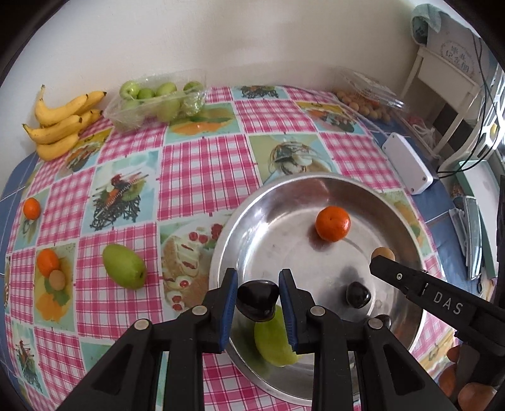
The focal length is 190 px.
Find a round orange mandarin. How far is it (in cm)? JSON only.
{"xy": [332, 223], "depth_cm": 17.9}
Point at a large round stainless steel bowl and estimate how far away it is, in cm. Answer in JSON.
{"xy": [252, 221], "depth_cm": 18.2}
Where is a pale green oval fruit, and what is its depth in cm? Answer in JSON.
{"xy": [272, 341], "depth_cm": 12.4}
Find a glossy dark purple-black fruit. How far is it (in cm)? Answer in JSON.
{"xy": [257, 300], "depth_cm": 10.9}
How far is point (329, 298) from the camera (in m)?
0.173
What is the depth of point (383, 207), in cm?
19.6
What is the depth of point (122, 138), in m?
0.254
